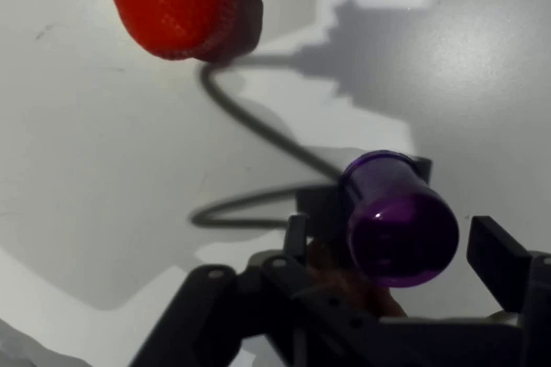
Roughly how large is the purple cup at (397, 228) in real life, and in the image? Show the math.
Physical span ~ 7.1 cm
Endpoints: (357, 158), (428, 281)
Span in pixels = sqrt((428 - 357)**2 + (281 - 158)**2) = 142 px
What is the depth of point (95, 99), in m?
0.186
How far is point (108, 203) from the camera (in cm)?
20.8
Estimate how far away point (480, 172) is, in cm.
20.8
